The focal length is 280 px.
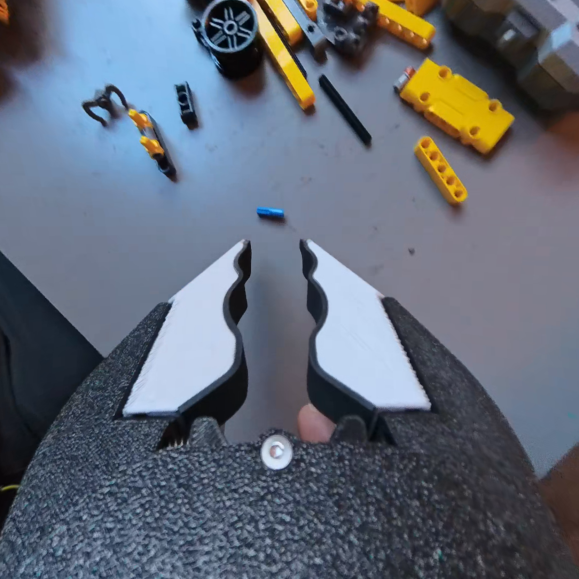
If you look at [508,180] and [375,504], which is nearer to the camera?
[375,504]

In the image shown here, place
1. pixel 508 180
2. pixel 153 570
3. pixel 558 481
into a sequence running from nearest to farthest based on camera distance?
pixel 153 570, pixel 508 180, pixel 558 481

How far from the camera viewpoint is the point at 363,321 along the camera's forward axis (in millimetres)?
89

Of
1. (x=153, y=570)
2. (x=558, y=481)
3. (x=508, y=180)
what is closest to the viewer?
(x=153, y=570)

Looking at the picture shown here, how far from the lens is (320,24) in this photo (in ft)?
0.506

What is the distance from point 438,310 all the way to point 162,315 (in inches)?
5.68

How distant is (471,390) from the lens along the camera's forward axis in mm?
71

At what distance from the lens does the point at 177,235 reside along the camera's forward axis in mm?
165

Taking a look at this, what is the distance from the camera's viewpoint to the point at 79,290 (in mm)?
168

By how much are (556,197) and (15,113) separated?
327 mm

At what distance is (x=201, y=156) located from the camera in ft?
0.534

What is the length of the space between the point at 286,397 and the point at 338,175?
5.22 inches

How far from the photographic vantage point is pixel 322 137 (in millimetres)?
160

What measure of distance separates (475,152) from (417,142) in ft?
0.106

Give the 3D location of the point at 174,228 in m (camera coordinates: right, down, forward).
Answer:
(-0.070, -0.038, 0.165)

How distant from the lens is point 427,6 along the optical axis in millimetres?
152

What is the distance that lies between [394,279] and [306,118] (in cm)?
10.7

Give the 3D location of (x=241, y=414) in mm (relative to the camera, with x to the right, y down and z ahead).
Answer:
(-29, 72, 168)

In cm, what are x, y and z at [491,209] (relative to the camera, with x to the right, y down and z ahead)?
(11.2, -4.6, 15.9)

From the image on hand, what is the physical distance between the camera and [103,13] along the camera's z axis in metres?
0.160

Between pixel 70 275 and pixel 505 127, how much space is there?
0.864 feet
